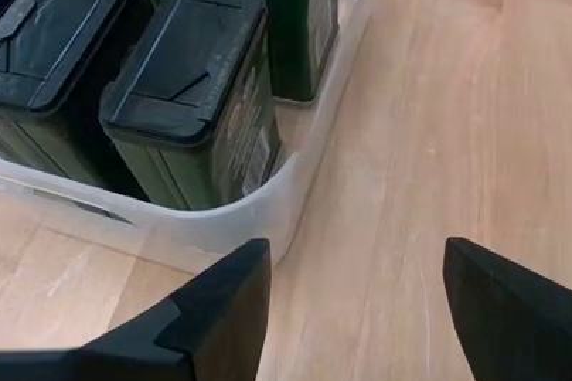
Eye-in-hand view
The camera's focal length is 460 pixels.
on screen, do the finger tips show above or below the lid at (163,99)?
The finger tips appear below the lid at (163,99) in the picture.

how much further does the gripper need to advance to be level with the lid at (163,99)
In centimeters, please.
Looking down the gripper's axis, the fingertips are behind the lid at (163,99) by 1.9 cm.

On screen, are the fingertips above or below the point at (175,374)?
The fingertips appear above the point at (175,374) in the photo.

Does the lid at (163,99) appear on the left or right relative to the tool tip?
With the gripper as reference, the lid at (163,99) sits to the left.

